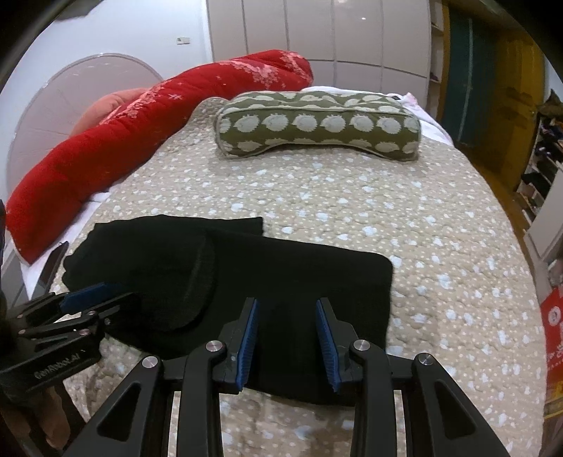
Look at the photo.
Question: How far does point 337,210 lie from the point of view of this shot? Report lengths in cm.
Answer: 26.1

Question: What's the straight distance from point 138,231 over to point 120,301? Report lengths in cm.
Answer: 12.5

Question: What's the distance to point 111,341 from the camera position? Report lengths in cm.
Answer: 15.8

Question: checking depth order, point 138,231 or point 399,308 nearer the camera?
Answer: point 399,308

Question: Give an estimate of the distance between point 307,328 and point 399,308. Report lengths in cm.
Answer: 9.1

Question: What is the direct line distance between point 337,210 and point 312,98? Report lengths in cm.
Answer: 29.3

